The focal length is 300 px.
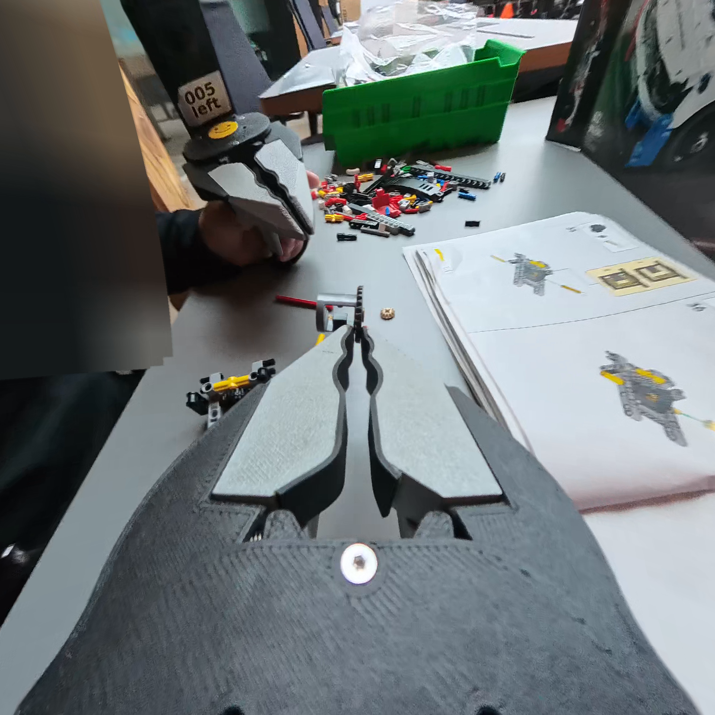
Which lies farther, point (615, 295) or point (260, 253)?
point (260, 253)

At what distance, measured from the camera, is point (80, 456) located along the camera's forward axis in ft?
0.776

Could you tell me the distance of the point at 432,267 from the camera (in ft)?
0.915

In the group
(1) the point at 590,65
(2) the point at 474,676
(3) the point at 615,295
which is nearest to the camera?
(2) the point at 474,676

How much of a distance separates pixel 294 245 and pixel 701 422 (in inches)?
12.60

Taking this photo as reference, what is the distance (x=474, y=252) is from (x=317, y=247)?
6.98 inches

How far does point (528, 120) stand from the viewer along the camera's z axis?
1.734 feet

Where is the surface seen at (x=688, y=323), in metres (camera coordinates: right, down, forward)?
(0.220, -0.023, 0.200)

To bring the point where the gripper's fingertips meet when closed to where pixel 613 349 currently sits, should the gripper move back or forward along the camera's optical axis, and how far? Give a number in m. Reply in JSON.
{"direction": "forward", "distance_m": 0.044}

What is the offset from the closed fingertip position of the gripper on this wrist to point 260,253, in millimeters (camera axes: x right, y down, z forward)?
(-102, -96, 164)

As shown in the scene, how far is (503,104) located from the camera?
0.444 metres

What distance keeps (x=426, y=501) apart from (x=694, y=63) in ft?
1.429

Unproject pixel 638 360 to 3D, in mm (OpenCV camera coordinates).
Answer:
(176, 2, 188)

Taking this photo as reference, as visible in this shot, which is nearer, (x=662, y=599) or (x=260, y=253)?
(x=662, y=599)

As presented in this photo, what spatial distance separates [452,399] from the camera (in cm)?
9.1

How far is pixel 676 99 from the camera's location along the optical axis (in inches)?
10.71

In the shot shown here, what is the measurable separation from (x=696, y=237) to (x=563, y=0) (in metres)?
3.861

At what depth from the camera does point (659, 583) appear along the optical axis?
0.124m

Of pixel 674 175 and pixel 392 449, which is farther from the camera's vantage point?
pixel 674 175

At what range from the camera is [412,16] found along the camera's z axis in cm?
53.5

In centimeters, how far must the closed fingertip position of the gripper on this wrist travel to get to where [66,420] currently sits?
25.5

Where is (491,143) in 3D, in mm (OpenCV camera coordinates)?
(217, -347, 488)

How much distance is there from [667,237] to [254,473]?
388 millimetres

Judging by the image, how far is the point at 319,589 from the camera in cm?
4.7

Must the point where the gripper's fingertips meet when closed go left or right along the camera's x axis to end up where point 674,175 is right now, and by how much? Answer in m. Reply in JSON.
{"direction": "right", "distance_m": 0.292}

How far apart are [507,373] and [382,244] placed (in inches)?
8.48

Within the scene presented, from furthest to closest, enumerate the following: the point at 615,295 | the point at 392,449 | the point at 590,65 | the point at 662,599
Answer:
the point at 590,65
the point at 615,295
the point at 662,599
the point at 392,449
